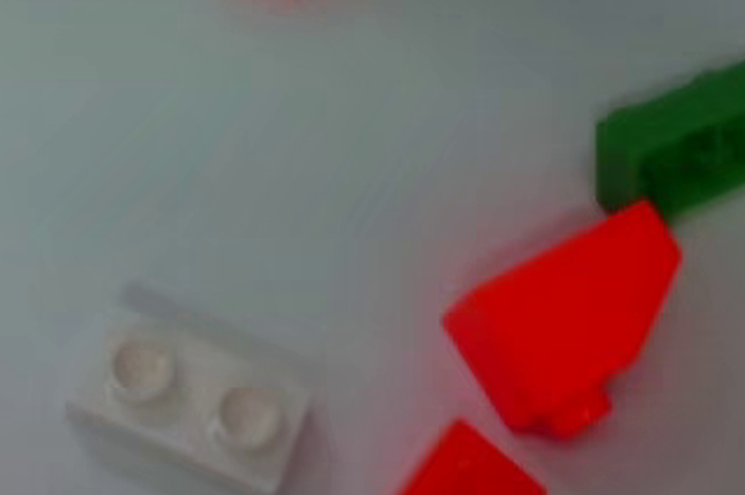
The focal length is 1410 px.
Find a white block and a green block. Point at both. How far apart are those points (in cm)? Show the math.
White block: pixel (216, 412), depth ≈ 19.6 cm
Green block: pixel (678, 150), depth ≈ 21.2 cm
Offset in the image plane ≈ 7.8 cm
Depth offset = 21.2 - 19.6 = 1.6 cm
Distance = √(offset in the image plane² + depth offset²) = √(7.8² + 1.6²) = 8.0 cm
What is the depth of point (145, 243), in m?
0.21
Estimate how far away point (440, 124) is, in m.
0.22
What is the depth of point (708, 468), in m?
0.20
